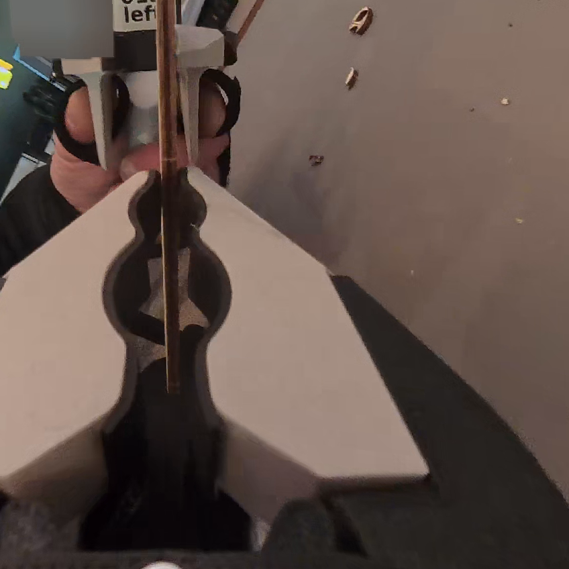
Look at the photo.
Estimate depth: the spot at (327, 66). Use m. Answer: About 0.356 m.
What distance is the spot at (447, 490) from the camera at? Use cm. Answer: About 7.1 cm.
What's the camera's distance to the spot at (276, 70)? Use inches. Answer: About 17.2 in.
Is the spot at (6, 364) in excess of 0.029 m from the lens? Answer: Yes.
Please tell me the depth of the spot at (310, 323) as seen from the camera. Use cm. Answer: About 8.9 cm.
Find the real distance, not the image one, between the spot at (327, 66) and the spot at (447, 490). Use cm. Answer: About 33.1 cm.
